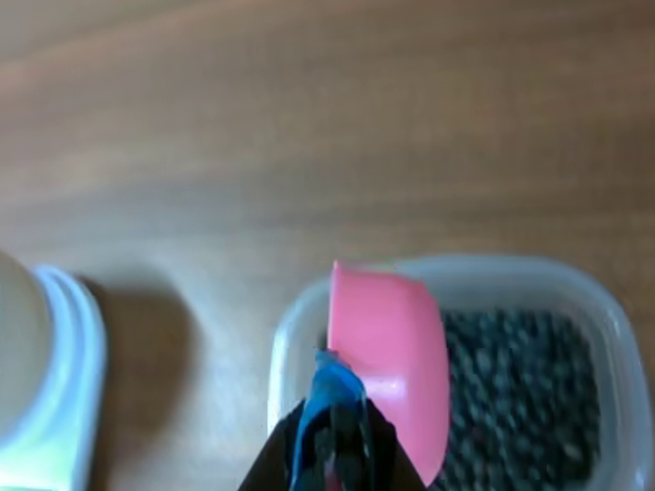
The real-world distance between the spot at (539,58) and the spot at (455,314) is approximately 18.3 cm.
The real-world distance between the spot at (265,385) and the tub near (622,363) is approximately 21.1 cm.
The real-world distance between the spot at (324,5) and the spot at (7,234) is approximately 34.6 cm.
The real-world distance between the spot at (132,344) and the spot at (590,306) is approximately 31.0 cm.
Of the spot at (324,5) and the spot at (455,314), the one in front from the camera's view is the spot at (455,314).
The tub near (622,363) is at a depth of 20.5 cm.
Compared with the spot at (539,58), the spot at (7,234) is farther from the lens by 14.9 cm.
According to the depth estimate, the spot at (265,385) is 34.0 cm from the camera.
